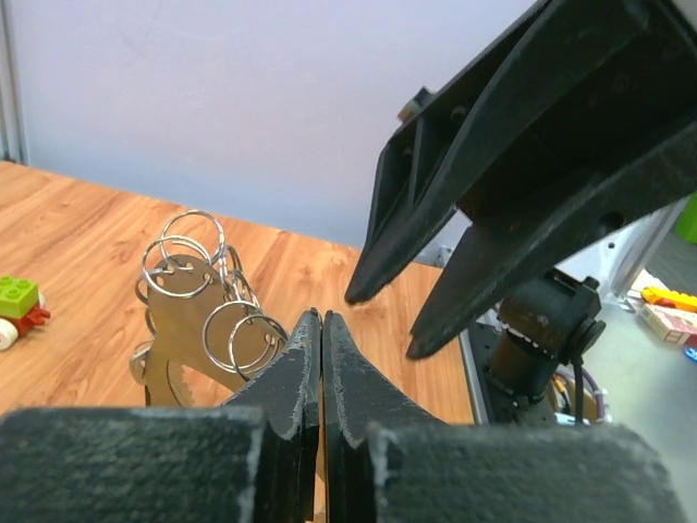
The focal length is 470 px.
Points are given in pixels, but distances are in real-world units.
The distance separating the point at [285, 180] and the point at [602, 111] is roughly 0.634m.
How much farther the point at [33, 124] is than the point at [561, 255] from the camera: 0.569m.
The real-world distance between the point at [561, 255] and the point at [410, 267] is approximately 0.551m.
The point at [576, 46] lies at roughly 0.137m from the camera.
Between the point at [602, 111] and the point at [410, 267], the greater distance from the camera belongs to the point at [410, 267].
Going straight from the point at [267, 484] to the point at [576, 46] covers 0.147m.
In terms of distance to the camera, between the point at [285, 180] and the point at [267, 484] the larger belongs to the point at [285, 180].
